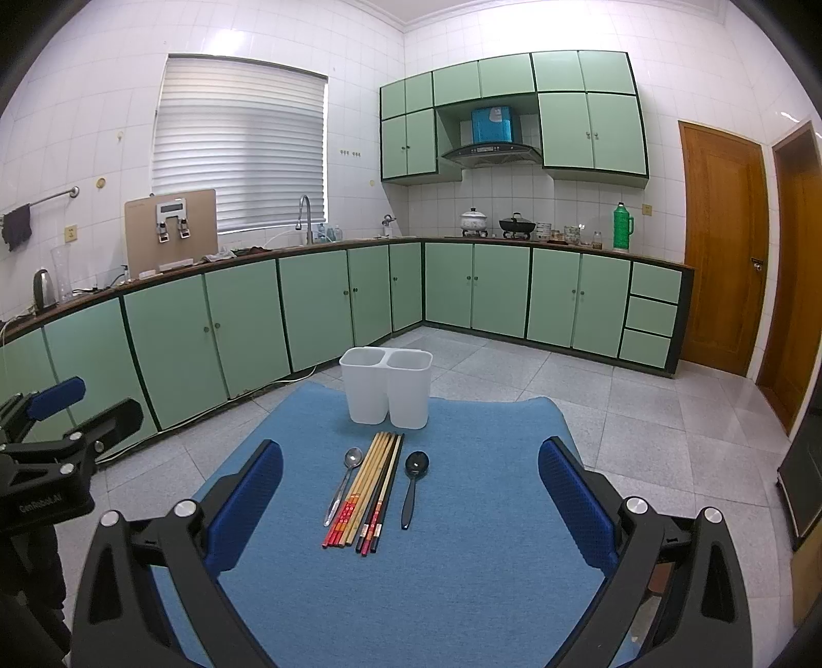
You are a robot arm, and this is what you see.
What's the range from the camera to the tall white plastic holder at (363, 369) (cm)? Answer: 50.5 centimetres.
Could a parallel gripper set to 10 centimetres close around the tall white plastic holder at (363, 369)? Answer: yes
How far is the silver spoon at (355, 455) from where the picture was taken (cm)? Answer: It's roughly 46.7 centimetres from the lens.
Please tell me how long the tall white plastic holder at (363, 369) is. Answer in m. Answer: 0.137 metres, roughly.
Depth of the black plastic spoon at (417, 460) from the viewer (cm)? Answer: Depth: 44.3 centimetres.
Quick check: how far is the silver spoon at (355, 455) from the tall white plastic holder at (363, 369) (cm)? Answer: Straight line: 13.8 centimetres.
